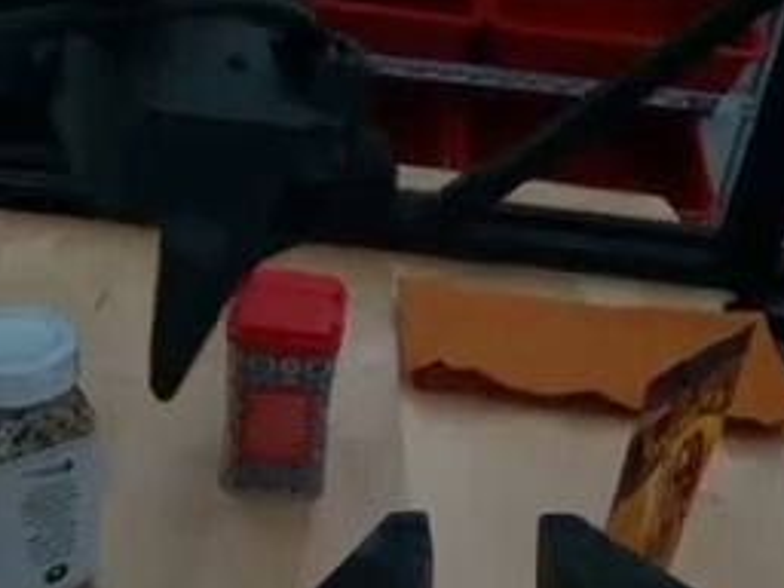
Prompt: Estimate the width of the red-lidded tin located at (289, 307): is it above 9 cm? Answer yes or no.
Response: no

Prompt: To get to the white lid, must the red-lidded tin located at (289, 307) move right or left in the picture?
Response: left

